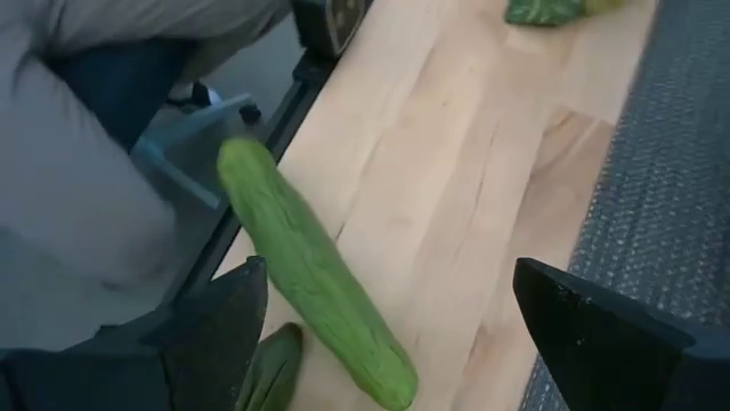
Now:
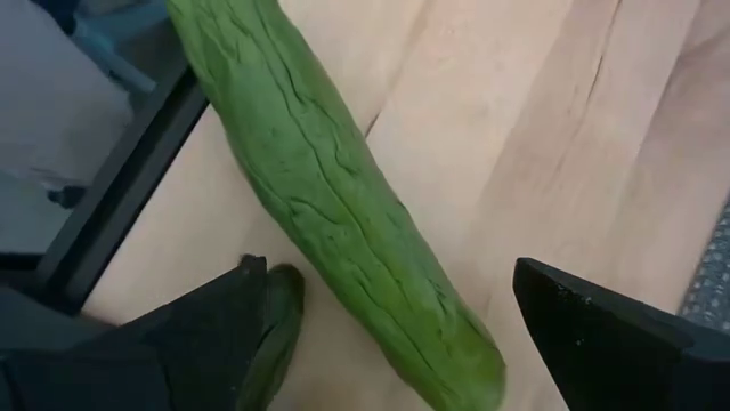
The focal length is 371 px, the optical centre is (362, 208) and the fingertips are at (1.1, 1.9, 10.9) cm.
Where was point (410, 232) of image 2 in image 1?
[356, 297]
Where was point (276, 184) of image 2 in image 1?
[283, 276]
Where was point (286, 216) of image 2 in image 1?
[289, 294]
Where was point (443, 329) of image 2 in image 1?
[374, 350]
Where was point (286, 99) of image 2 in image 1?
[285, 229]
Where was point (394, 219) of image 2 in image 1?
[346, 291]
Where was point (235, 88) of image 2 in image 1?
[258, 225]
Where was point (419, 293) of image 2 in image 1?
[360, 331]
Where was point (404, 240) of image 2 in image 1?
[350, 300]
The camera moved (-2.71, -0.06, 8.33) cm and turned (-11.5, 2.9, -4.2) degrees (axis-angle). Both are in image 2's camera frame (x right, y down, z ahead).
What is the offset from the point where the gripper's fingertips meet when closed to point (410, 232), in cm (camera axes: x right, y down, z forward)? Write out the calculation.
Same point in image 1: (356, 297)
Lens distortion: small
With the camera's turn undone = (356, 297) rotated by (11.5, -2.9, 4.2) degrees = (334, 220)
Shift in x = 334 - 410 = -76 px
Pixels from centre = 334 - 362 = -28 px
Depth = (focal length * move right - pixels from centre * move ahead) / shift = (371 * (-2.71) - (-28) * 8.33) / (-76) = (-1005.41 - (-233.24)) / (-76) = -772.17 / (-76) = 10.2 cm
Right of the camera = (x - centre x) * depth / focal length = (410 - 362) * 10.2 / 371 = 1.3 cm
Down from the camera = (y - centre y) * depth / focal length = (232 - 208) * 10.2 / 371 = 0.7 cm
Offset = (right, down, depth) - fingertips = (1.3, 0.7, 10.2) - (1.1, 1.9, 10.9) = (0.2, -1.2, -0.7) cm
Would closing now pinch that exact spot? maybe
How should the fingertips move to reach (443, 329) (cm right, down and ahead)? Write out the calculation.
Same point in image 1: (374, 350)
Lens distortion: small
With the camera's turn undone = (374, 350) rotated by (11.5, -2.9, 4.2) degrees = (348, 270)
Shift in x = 348 - 443 = -95 px
Pixels from centre = 348 - 362 = -14 px
Depth = (focal length * move right - pixels from centre * move ahead) / shift = (371 * (-2.71) - (-14) * 8.33) / (-95) = (-1005.41 - (-116.62)) / (-95) = -888.79 / (-95) = 9.4 cm
Right of the camera = (x - centre x) * depth / focal length = (443 - 362) * 9.4 / 371 = 2.1 cm
Down from the camera = (y - centre y) * depth / focal length = (329 - 208) * 9.4 / 371 = 3.1 cm
Offset = (right, down, depth) - fingertips = (2.1, 3.1, 9.4) - (1.1, 1.9, 10.9) = (1.0, 1.2, -1.5) cm
Would closing now pinch that exact spot? yes
